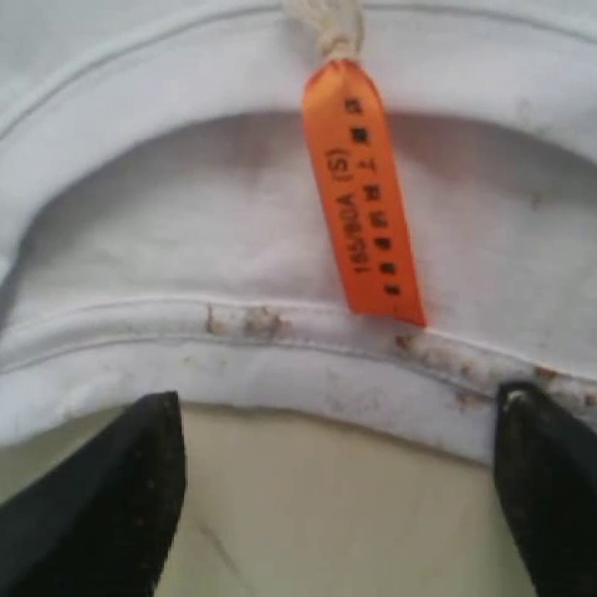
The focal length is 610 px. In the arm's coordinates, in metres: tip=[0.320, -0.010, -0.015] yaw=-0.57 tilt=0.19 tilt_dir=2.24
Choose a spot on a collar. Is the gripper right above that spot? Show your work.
Collar: at (307, 362)
Where the gripper would land: (346, 413)
Error right in the picture: about -0.008 m
Error up in the picture: about 0.011 m
Picture right, in the arm's axes = (cos(yaw), sin(yaw)) = (cos(-0.57), sin(-0.57)) = (0.842, -0.540)
Picture up, in the arm's axes = (-sin(yaw), cos(yaw)) = (0.540, 0.842)
Move = error right * picture right + error up * picture up = -0.008 * (0.842, -0.540) + 0.011 * (0.540, 0.842) = (-0.001, 0.014) m
Goal = tip + move = (0.320, -0.010) + (-0.001, 0.014) = (0.319, 0.004) m
Length of the move = sqrt((-0.001)^2 + 0.014^2) = 0.014 m
Lined up (within 0.02 m)? 0.014 < 0.02, so yes
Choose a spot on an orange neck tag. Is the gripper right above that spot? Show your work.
Orange neck tag: at (363, 187)
Where the gripper would land: (346, 413)
Error right in the picture: about 0.004 m
Error up in the picture: about 0.049 m
Picture right, in the arm's axes = (cos(yaw), sin(yaw)) = (cos(-0.57), sin(-0.57)) = (0.842, -0.540)
Picture up, in the arm's axes = (-sin(yaw), cos(yaw)) = (0.540, 0.842)
Move = error right * picture right + error up * picture up = 0.004 * (0.842, -0.540) + 0.049 * (0.540, 0.842) = (0.030, 0.039) m
Goal = tip + move = (0.320, -0.010) + (0.030, 0.039) = (0.350, 0.029) m
Length of the move = sqrt(0.030^2 + 0.039^2) = 0.049 m
Lined up (within 0.02 m)? 0.049 >= 0.02, so no
